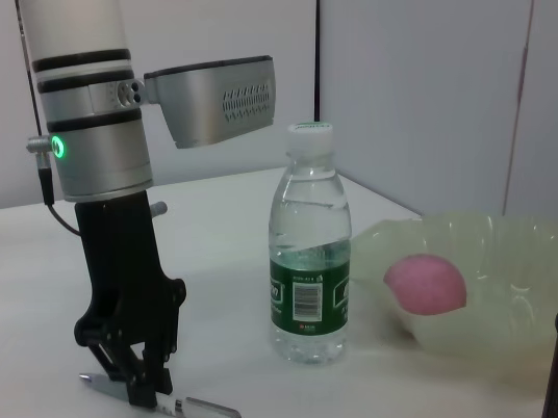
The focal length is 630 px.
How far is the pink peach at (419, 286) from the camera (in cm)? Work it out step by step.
Physical span ≈ 5.6 cm
Endpoints: (394, 294), (460, 274)
Apparent span = √((460 − 394)² + (294 − 274)²) = 69 px
Distance from the camera = focal length × physical span ÷ apparent span = 630 × 5.6 ÷ 69 = 51.1 cm
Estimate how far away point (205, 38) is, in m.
0.87
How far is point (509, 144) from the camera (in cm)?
60.8
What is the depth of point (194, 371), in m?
0.49
